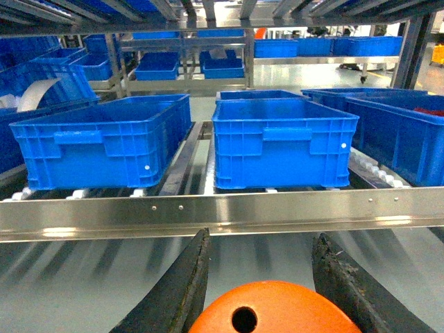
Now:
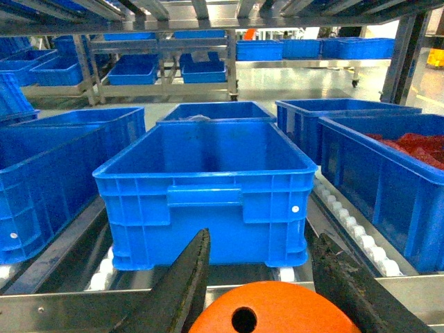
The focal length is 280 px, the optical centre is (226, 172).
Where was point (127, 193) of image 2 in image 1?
[235, 132]
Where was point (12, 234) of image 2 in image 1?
[146, 166]
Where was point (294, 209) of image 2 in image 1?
[343, 145]
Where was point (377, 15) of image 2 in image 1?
[390, 16]
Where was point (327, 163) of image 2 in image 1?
hidden
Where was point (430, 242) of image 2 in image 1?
[434, 167]
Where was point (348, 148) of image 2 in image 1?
[371, 116]
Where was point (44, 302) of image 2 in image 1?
[182, 201]
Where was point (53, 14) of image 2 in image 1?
[129, 15]
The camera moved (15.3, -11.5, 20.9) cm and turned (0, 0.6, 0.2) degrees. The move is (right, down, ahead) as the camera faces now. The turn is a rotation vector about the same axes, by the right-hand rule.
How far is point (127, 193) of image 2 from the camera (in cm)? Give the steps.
In image 1: (235, 132)
Lens distortion: small
Corrected for the turn = (235, 132) rotated by (0, -0.6, -0.2) degrees = (232, 132)
Disparity in x = 232 - 127 = 105 px
Pixels from centre = 232 - 226 = 6 px
Depth = (focal length * move right - pixels from centre * move ahead) / disparity = (280 * 15.3 - 6 * 20.9) / 105 = (4284 - 125.4) / 105 = 4158.6 / 105 = 39.6 cm
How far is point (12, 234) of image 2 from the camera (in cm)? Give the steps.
In image 1: (146, 166)
Lens distortion: small
Corrected for the turn = (146, 166) rotated by (0, -0.6, -0.2) degrees = (143, 166)
Disparity in x = 143 - 12 = 131 px
Pixels from centre = 143 - 226 = -83 px
Depth = (focal length * move right - pixels from centre * move ahead) / disparity = (280 * 15.3 - (-83) * 20.9) / 131 = (4284 - (-1734.7)) / 131 = 6018.7 / 131 = 45.9 cm
